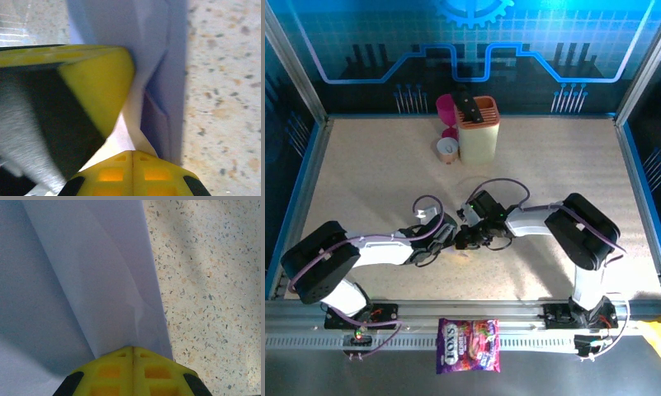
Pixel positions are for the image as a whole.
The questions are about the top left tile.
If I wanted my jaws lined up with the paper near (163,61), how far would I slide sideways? 13 millimeters right
